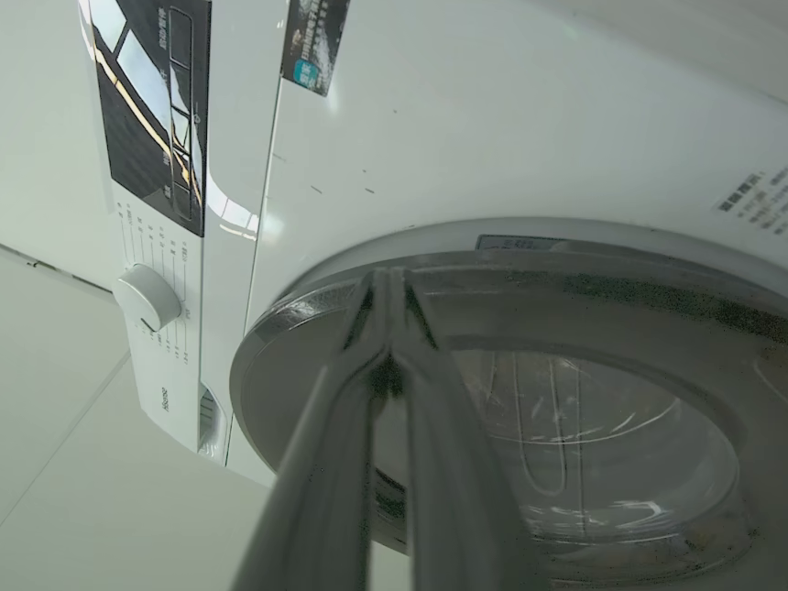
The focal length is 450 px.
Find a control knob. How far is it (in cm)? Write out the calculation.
Position in the image: (148, 298)
Edges: (126, 271), (165, 325)
Size in pixels = sqrt((165 - 126)^2 + (325 - 271)^2) = 67 px
Real size ≈ 5.4 cm
Distance = focal length * real size / size in pixels = 450 * 5.4 / 67 = 36.3 cm
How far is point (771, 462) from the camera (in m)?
0.280
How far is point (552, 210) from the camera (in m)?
0.234
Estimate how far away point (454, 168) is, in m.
0.234
